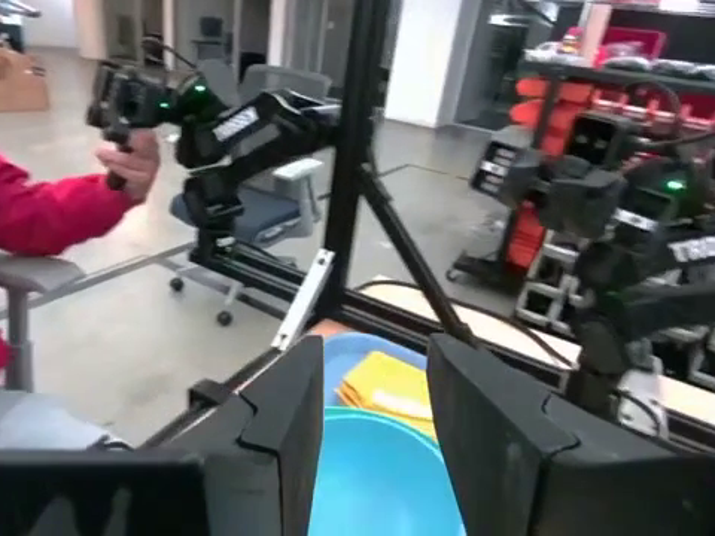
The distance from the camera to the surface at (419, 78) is 226.5 inches.
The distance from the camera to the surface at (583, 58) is 91.4 inches.
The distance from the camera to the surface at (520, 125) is 100.9 inches.
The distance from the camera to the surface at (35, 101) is 202.5 inches.
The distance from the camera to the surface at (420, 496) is 15.1 inches.
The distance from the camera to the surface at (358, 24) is 21.9 inches.
